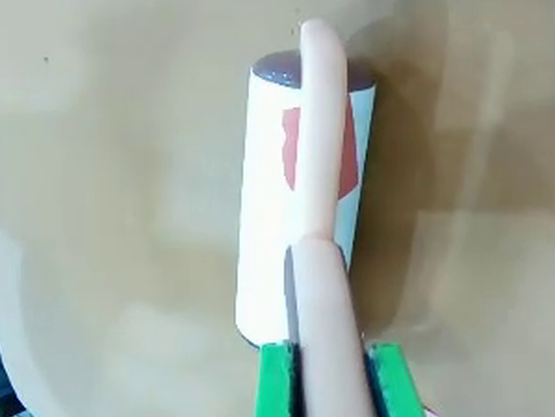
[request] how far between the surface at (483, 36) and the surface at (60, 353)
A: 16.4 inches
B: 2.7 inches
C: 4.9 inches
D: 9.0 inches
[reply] A: 16.4 inches
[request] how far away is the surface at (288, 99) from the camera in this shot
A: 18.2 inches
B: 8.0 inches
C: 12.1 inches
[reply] B: 8.0 inches
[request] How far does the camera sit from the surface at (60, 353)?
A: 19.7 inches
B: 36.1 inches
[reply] A: 19.7 inches
